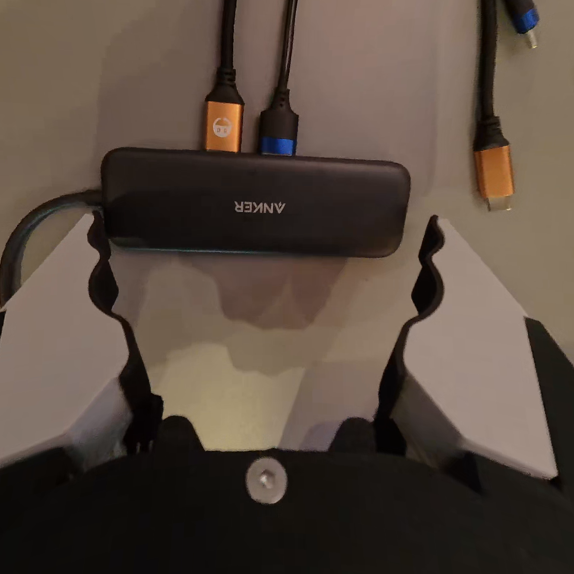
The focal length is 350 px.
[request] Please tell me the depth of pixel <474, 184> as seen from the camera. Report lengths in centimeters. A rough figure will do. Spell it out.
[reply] Fifteen centimetres
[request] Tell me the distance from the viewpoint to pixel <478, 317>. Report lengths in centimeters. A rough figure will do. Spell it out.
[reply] Nine centimetres
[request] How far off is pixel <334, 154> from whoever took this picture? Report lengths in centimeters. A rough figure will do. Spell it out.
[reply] Fourteen centimetres
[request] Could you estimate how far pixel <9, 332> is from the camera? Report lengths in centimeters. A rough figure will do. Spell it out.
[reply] Seven centimetres
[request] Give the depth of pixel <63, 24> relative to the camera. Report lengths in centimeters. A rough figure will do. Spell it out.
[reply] Eleven centimetres
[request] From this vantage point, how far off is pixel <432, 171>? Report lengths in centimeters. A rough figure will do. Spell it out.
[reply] Fifteen centimetres
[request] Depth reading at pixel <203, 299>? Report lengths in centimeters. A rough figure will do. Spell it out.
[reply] Sixteen centimetres
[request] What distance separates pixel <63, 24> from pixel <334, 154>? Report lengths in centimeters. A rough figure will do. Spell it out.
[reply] Eleven centimetres
